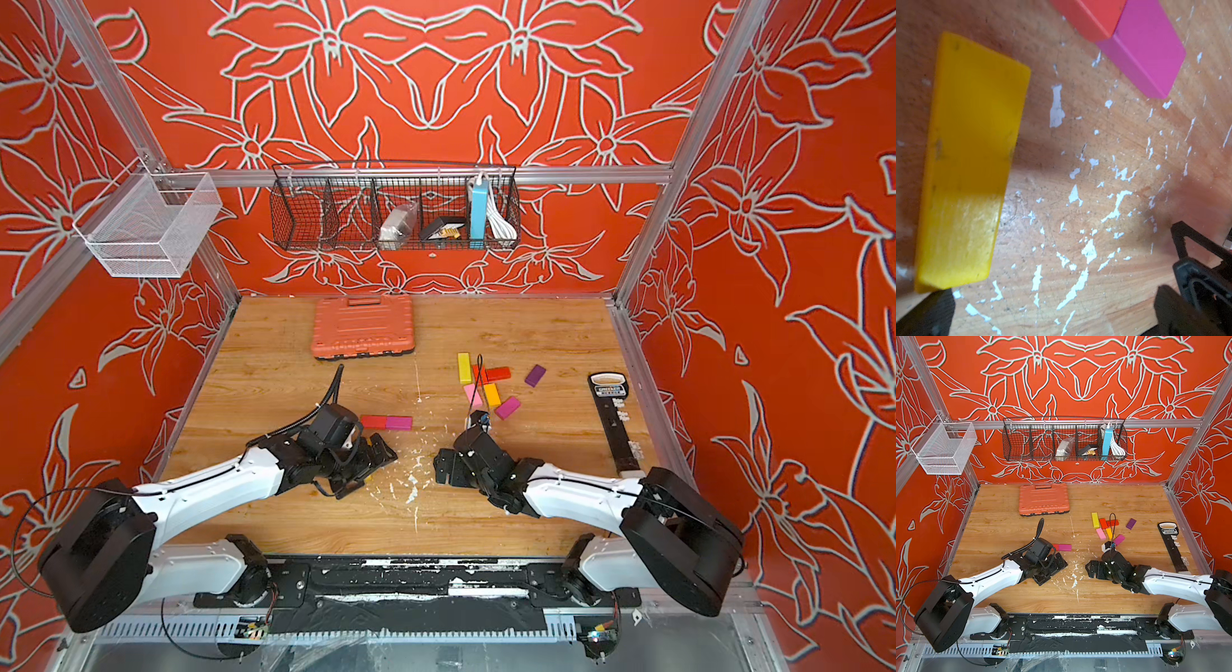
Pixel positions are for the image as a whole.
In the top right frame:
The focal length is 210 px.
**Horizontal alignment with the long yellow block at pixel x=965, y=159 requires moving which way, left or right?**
left

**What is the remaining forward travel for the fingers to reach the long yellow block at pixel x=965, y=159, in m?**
0.007

